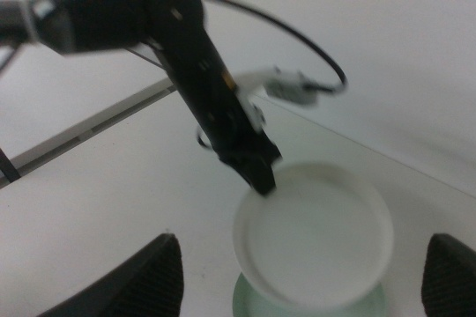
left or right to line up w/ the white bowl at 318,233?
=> Right, no doubt.
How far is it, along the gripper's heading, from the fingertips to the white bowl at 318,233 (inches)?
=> Still 12.1 in.
